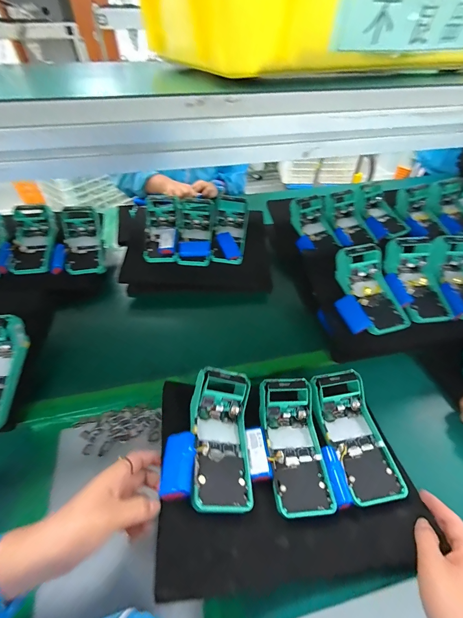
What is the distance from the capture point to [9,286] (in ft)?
1.90

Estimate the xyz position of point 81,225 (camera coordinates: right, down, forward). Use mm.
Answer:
(-360, -200, 655)

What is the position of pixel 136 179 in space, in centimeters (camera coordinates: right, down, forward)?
(-30.2, -41.4, 87.5)

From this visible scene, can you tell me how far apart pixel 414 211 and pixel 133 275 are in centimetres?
79.6

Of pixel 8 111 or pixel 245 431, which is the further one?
pixel 245 431

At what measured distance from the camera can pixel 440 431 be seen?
1.487 feet

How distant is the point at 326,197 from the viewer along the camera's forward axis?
73.5 centimetres

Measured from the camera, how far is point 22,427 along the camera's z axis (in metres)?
0.43

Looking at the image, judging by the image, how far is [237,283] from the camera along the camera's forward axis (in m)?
0.71

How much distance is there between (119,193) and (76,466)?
2.03 metres

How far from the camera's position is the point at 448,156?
46.40 inches

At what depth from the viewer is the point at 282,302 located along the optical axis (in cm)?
69.6

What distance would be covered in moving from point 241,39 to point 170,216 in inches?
18.93

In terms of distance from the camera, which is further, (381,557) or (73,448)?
(73,448)

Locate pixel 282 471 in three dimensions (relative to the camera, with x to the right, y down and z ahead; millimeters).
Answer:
(69, 217, 366)

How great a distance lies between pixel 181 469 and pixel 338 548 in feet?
0.68

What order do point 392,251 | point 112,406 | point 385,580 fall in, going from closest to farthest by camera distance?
point 385,580 → point 112,406 → point 392,251

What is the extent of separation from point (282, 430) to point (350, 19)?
0.47 meters

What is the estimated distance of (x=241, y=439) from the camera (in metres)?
0.39

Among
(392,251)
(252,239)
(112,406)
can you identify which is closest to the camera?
(112,406)

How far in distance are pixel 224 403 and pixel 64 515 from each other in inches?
8.55

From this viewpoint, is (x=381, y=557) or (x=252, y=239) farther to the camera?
(x=252, y=239)

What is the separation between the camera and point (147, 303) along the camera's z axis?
68.8 centimetres
